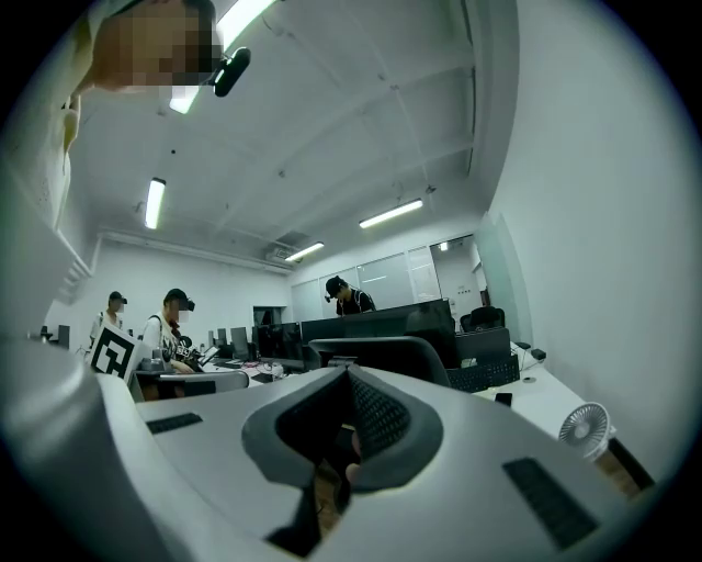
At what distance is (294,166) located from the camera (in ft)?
7.22

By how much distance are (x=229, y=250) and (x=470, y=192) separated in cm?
557.0

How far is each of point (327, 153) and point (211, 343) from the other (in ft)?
11.93

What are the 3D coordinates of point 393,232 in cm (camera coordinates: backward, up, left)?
(-344.0, 106.2, -89.7)

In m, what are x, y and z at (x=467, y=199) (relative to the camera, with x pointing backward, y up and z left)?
(-2.683, 1.621, -2.291)

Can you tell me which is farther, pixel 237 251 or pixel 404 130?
pixel 237 251

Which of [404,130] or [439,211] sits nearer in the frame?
[404,130]

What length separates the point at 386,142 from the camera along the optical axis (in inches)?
79.59

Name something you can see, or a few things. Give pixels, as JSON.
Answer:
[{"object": "headrest", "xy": [387, 355]}]

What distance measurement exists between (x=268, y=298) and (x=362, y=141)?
4.28 metres

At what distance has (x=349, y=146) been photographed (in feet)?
6.73

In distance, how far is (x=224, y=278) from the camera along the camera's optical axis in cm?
350.8

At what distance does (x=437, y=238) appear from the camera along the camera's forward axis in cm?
296.3

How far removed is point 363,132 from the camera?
6.025ft

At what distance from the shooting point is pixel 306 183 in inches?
103.21

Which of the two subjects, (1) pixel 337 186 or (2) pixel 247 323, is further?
(2) pixel 247 323

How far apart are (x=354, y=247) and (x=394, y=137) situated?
7.882ft

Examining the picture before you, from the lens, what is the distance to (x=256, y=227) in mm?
3436
